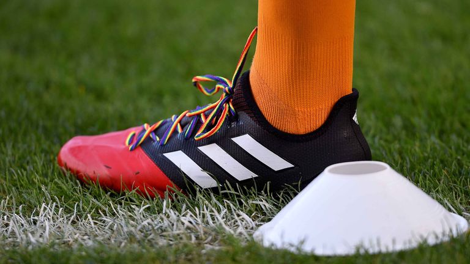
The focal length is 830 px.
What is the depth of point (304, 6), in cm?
73.6
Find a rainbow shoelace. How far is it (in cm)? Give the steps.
Location: (199, 112)
Edges: (129, 150), (256, 31)
Size in pixels = √((256 − 129)² + (150 − 31)²) = 174 px
Physical size ≈ 17.1 cm
Depth = focal length × physical size ÷ size in pixels = 830 × 17.1 ÷ 174 = 81.6 cm
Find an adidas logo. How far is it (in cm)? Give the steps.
Location: (227, 161)
Edges: (175, 165), (292, 164)
Size in pixels = √((292 − 175)² + (165 − 164)²) = 117 px
Physical size ≈ 11.1 cm
Depth = focal length × physical size ÷ size in pixels = 830 × 11.1 ÷ 117 = 78.7 cm
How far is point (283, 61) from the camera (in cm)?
76.2
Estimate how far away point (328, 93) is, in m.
0.77
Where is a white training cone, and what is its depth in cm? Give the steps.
Location: (360, 214)
Edges: (254, 234), (463, 218)
Size in pixels = √((463 − 254)² + (234 − 218)²) = 210 px
Physical size ≈ 17.3 cm
Depth = focal length × physical size ÷ size in pixels = 830 × 17.3 ÷ 210 = 68.4 cm
